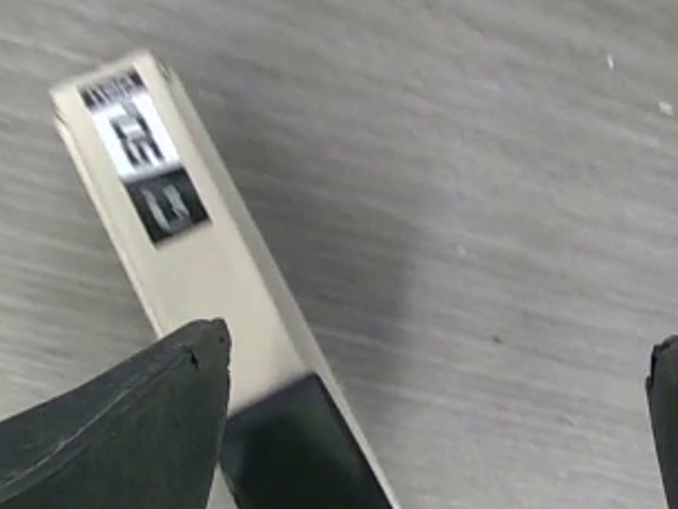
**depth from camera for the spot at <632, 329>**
24.5 cm

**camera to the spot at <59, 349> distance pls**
22.8 cm

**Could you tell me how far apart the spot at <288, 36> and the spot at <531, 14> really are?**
6.9 cm

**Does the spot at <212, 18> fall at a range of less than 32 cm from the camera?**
yep

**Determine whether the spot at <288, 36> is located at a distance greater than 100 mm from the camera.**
yep

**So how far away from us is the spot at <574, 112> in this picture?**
24.3 cm

